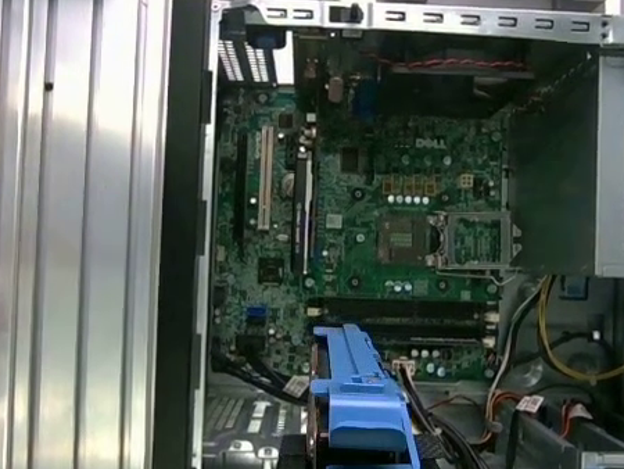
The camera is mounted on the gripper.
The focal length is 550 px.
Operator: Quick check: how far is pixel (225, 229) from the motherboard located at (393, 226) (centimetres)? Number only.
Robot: 14.2
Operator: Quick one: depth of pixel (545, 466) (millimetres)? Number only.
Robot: 365
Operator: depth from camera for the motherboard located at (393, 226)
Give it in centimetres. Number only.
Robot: 46.9
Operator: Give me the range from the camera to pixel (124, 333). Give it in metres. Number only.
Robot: 0.481
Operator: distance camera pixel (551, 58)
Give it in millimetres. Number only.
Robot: 349
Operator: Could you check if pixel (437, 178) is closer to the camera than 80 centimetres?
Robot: yes
